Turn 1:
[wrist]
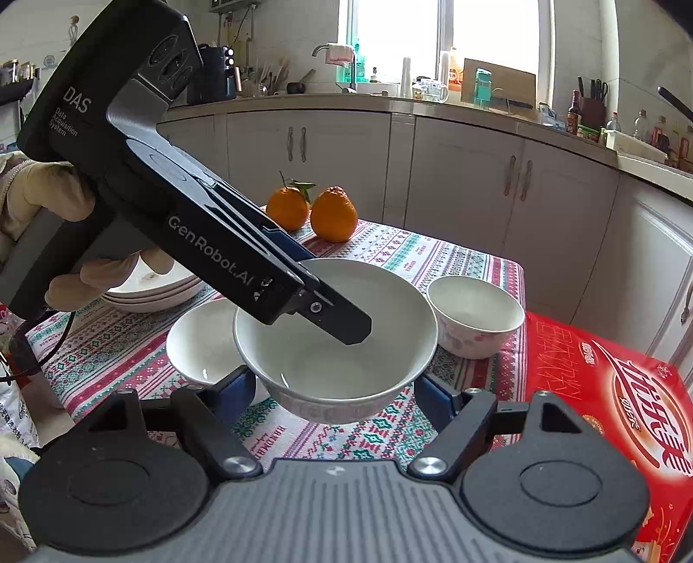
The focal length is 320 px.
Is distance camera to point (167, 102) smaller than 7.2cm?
No

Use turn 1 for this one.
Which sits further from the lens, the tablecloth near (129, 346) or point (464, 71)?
That's point (464, 71).

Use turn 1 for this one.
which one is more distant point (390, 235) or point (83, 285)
Point (390, 235).

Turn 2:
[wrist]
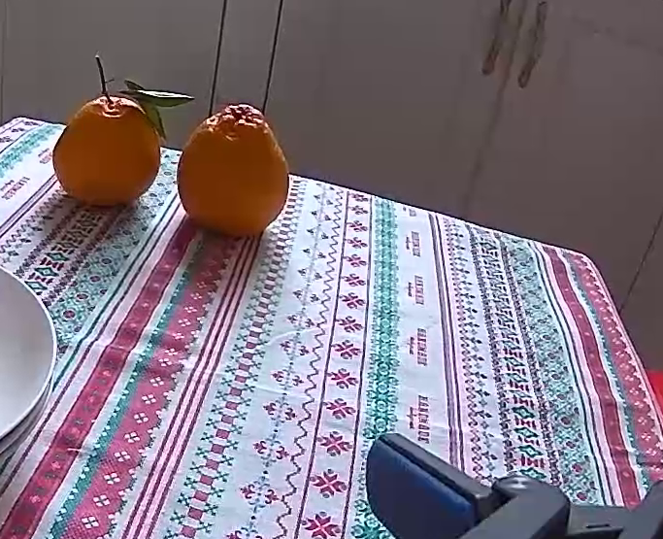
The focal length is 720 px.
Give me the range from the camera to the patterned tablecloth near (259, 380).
That's 40cm.

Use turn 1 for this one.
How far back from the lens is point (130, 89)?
About 9cm.

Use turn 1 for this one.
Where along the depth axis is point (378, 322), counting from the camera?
19cm, roughly.

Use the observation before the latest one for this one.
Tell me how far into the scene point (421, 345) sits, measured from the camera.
Close to 16cm.

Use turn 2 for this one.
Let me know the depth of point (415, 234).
Looks like 61cm.

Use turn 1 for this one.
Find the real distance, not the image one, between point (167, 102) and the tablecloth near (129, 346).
It comes to 27cm.

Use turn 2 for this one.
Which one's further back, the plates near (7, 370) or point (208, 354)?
Point (208, 354) is the more distant one.

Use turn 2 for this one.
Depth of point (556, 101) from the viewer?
Close to 116cm.

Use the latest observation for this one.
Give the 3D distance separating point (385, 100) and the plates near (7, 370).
My estimate is 95cm.

